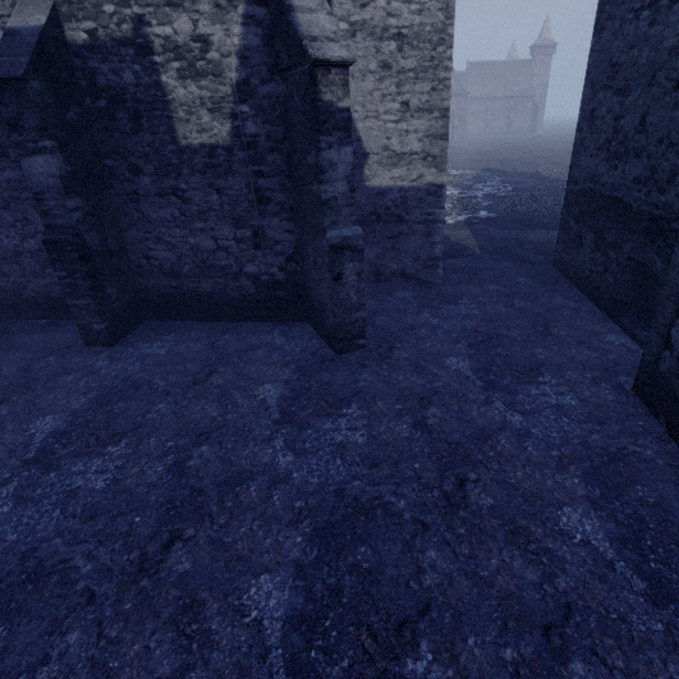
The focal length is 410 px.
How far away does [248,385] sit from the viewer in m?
7.16

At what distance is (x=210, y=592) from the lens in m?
4.16

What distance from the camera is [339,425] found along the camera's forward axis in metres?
6.09

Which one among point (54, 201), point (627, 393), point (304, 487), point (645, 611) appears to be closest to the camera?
point (645, 611)

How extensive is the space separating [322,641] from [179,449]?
322 centimetres

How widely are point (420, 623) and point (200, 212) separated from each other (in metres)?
7.61

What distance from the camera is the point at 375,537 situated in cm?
449

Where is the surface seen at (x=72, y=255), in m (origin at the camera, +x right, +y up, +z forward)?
(-4.83, 1.56, 7.73)

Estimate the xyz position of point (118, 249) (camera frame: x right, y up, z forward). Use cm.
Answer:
(-455, 188, 874)

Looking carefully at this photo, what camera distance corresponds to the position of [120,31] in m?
6.89

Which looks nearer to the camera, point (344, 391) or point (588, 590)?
point (588, 590)

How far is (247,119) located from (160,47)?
1.76 metres

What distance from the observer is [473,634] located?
11.9 ft

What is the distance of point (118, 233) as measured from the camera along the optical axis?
8.72 m

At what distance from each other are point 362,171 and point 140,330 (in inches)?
246

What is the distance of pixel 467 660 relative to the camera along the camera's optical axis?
136 inches

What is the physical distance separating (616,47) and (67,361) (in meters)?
12.6

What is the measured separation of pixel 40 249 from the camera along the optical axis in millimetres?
9225

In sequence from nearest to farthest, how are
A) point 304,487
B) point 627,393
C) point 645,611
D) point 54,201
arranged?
1. point 645,611
2. point 304,487
3. point 627,393
4. point 54,201

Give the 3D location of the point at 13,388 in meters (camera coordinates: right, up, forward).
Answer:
(-5.65, -0.82, 7.62)

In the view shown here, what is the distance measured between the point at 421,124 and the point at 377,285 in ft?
13.1

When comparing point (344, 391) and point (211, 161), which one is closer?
point (344, 391)

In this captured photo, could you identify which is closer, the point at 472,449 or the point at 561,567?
the point at 561,567
